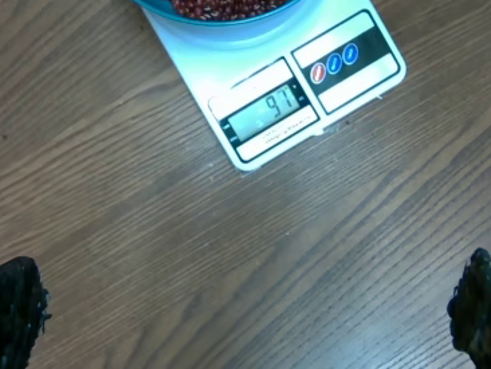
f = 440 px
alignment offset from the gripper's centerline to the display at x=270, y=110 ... 1.0 centimetres right and 6.2 centimetres down
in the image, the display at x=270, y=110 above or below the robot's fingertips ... above
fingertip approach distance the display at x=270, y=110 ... 23.3 centimetres
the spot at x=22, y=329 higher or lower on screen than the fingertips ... lower
